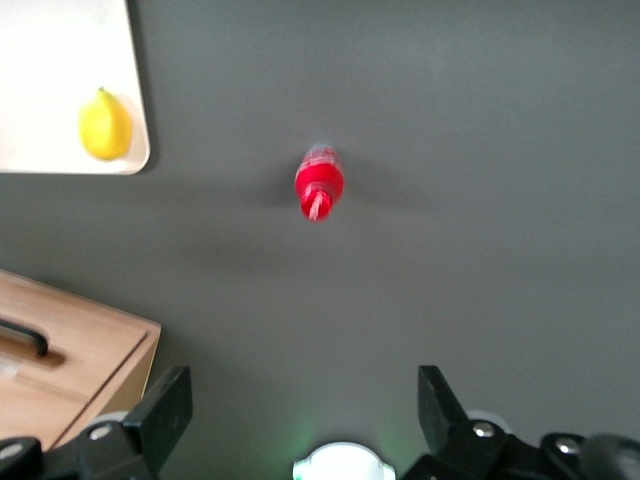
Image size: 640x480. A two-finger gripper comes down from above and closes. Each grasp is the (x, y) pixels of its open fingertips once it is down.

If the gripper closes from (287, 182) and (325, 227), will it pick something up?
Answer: Yes

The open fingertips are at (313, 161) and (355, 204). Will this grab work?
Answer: No

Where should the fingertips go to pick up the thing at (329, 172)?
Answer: [[287, 189], [349, 194]]

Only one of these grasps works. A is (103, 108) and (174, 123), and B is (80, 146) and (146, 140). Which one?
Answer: B

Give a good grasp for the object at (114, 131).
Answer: [[75, 125], [145, 134]]

